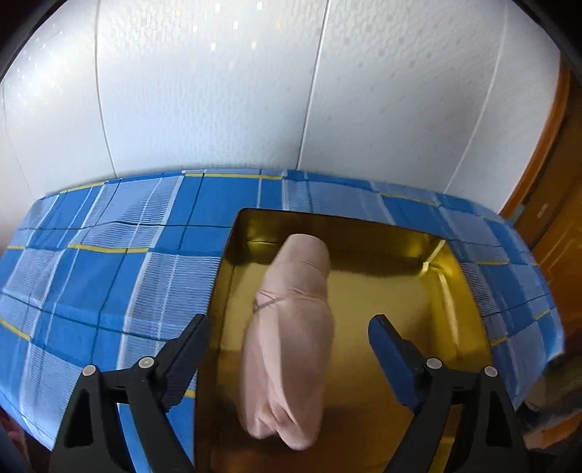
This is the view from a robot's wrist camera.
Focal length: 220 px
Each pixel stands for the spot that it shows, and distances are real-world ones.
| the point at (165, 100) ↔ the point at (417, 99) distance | 0.47 metres |
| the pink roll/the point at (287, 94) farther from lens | the point at (287, 94) |
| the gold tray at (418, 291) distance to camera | 0.26 metres |
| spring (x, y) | no spring in this image |
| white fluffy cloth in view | false |
